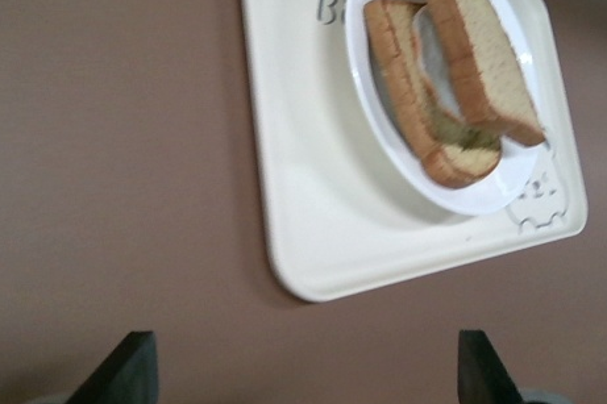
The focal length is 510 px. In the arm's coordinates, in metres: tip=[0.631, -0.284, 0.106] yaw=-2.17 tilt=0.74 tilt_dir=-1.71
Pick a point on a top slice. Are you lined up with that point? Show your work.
Top slice: pixel (486, 45)
Going straight down, the gripper lands at: (178, 316)
Gap right in the image ≈ 0.171 m
Gap up in the image ≈ 0.161 m
Image right, in the arm's axes = (cos(yaw), sin(yaw)) = (cos(-2.17), sin(-2.17)) = (-0.564, -0.826)
Image up, in the arm's axes = (-sin(yaw), cos(yaw)) = (0.826, -0.564)
Move = gap right * image right + gap up * image up = 0.171 * (-0.564, -0.826) + 0.161 * (0.826, -0.564) = (0.037, -0.232) m
New position = tip + move = (0.631, -0.284) + (0.037, -0.232) = (0.668, -0.516) m
Length of the move = sqrt(0.037^2 + (-0.232)^2) = 0.235 m
Lined up (within 0.02 m)? 0.235 >= 0.02, so no
